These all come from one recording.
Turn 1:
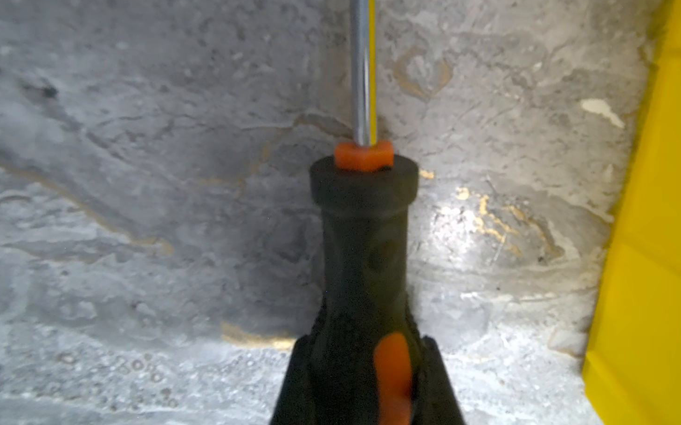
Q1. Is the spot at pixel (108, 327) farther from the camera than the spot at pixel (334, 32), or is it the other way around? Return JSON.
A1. {"value": "spot at pixel (108, 327)"}

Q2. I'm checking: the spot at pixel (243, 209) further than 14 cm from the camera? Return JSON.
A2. {"value": false}

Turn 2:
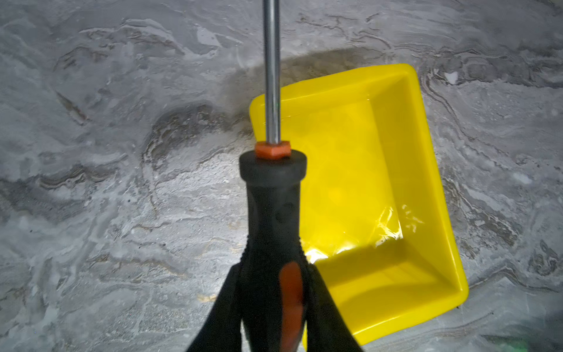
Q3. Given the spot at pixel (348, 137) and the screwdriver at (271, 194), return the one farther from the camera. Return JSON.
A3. {"value": "spot at pixel (348, 137)"}

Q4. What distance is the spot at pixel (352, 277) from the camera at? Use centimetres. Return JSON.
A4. {"value_cm": 26.2}

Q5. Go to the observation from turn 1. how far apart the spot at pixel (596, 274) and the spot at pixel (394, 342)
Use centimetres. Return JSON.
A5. {"value_cm": 7.1}

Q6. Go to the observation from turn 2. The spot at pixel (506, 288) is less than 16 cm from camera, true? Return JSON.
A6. {"value": false}

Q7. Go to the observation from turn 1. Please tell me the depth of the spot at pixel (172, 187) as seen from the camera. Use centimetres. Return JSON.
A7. {"value_cm": 8.7}

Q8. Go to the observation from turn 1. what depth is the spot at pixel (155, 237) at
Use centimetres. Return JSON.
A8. {"value_cm": 9.3}

